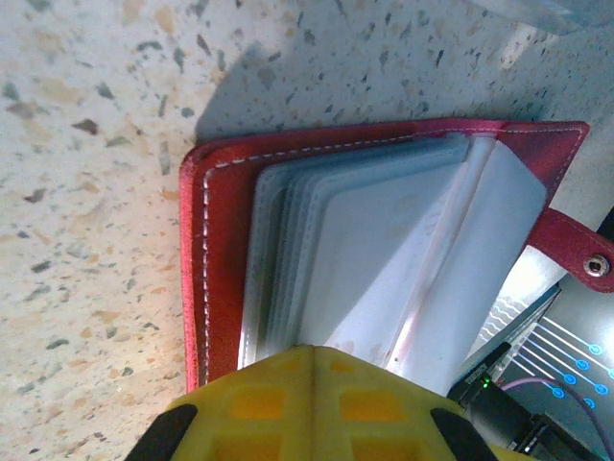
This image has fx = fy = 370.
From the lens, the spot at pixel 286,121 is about 6.8 centimeters away.
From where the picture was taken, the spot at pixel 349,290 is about 9.1 centimeters away.
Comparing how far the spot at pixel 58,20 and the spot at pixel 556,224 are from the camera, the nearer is the spot at pixel 58,20.
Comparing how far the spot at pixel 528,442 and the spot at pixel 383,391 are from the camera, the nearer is the spot at pixel 383,391.
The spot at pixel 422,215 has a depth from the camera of 9.9 centimeters.
